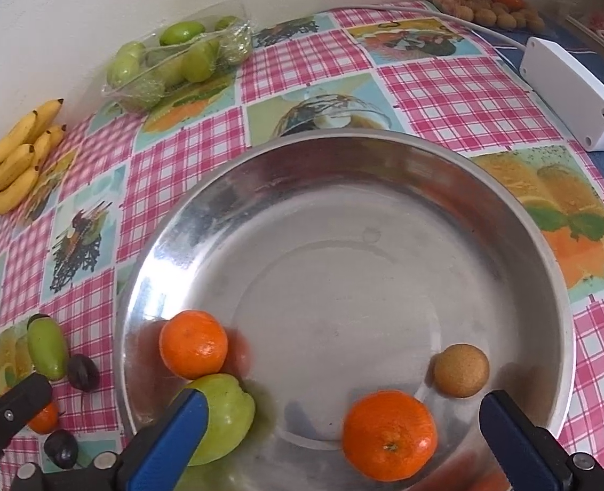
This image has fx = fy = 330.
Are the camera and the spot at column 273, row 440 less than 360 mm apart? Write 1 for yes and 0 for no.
1
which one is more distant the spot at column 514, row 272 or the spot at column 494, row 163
The spot at column 494, row 163.
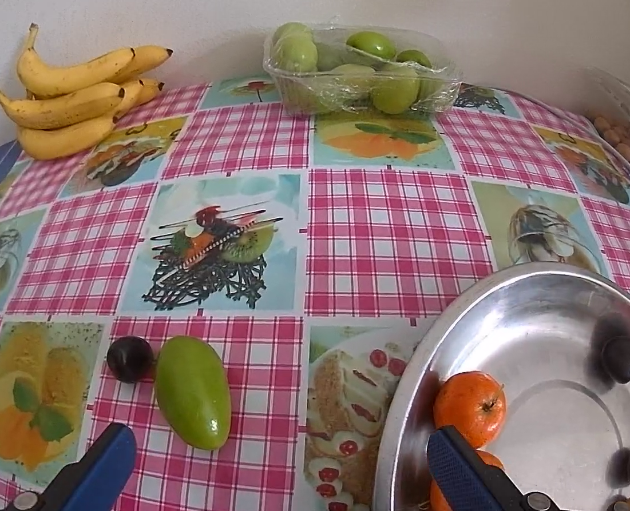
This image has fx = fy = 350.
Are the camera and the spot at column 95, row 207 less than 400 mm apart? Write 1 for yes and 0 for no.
1
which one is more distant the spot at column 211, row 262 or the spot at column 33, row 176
The spot at column 33, row 176.
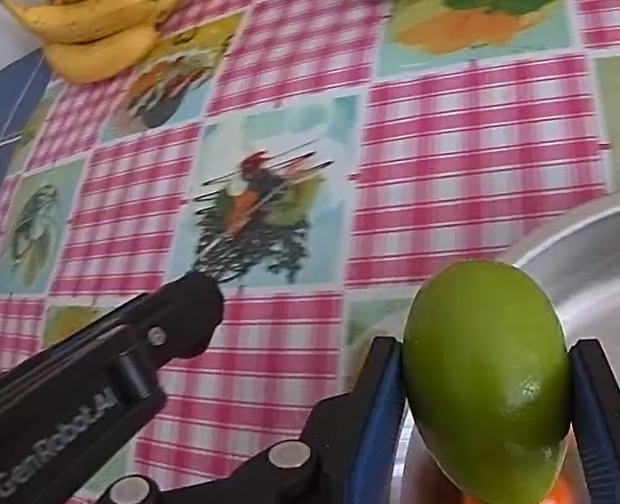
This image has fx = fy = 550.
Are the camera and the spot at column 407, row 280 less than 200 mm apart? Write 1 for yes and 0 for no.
0
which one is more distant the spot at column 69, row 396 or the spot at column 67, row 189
The spot at column 67, row 189.
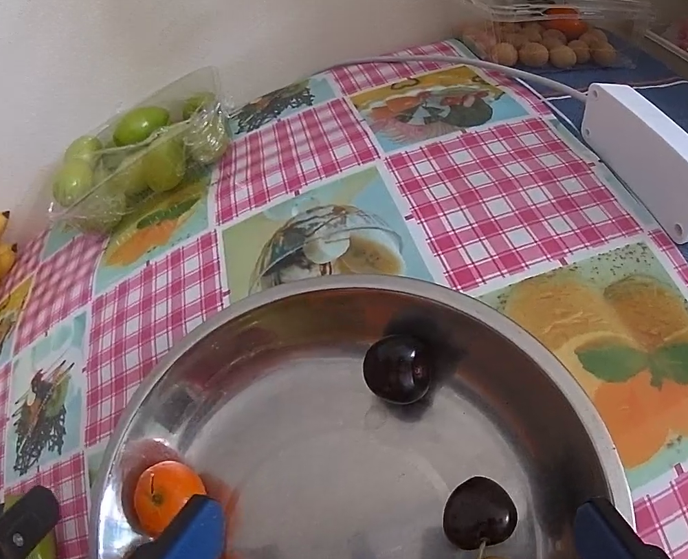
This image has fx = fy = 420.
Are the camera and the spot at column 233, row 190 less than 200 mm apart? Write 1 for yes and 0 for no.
0
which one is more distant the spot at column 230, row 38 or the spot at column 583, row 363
The spot at column 230, row 38.
